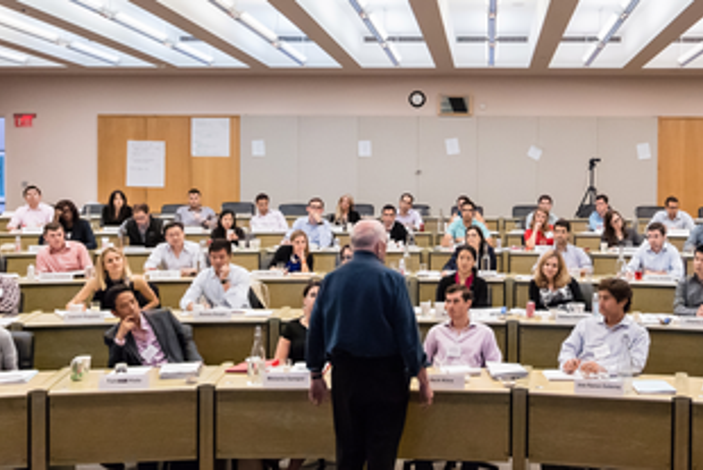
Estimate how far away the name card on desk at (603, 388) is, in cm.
375.2
